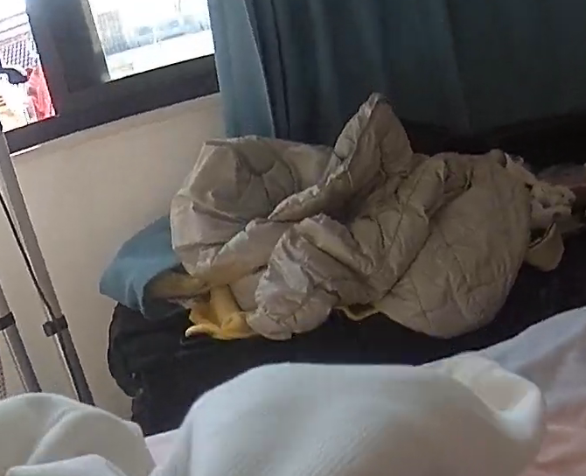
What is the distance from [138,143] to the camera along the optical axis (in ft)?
4.986

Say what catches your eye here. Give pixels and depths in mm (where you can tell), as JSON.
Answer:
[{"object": "cream pants", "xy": [322, 436]}, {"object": "grey quilted jacket", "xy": [366, 252], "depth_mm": 1078}]

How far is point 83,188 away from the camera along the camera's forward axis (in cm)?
150.0

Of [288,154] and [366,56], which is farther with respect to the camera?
[366,56]

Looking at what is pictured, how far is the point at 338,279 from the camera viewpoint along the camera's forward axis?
41.64 inches

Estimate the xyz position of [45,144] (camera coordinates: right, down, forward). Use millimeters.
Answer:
(-583, -237, 1487)

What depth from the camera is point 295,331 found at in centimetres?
102.9

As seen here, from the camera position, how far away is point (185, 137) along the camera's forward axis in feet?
5.040

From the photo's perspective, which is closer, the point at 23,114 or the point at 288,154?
the point at 288,154

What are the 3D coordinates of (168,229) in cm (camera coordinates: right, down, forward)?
(-26.2, -2.0, 137.1)

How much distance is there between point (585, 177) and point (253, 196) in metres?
0.827

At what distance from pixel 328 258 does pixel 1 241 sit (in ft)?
2.654

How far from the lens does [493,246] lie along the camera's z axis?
1.073 m

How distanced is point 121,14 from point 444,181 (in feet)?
3.192

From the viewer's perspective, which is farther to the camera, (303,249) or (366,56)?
(366,56)

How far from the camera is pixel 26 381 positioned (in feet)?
4.337

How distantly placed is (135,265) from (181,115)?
43.2cm

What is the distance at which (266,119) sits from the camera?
1.417m
